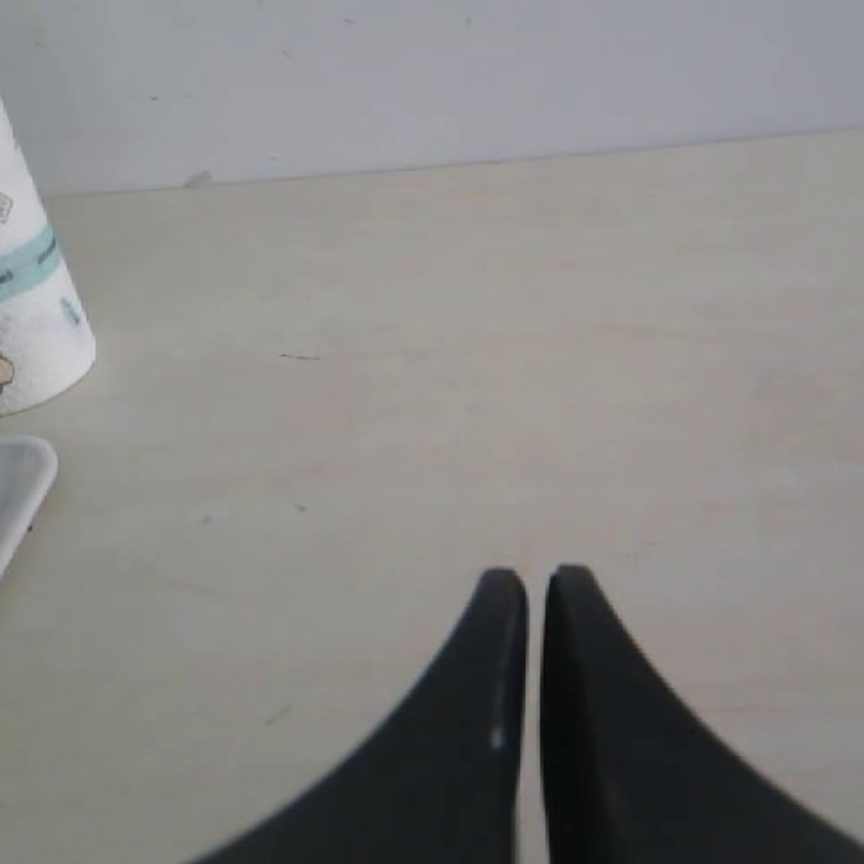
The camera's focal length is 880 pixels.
Fingertips to the roll at (x=15, y=306): how far?
Options: 0.785m | 0.400m
=> 0.400m
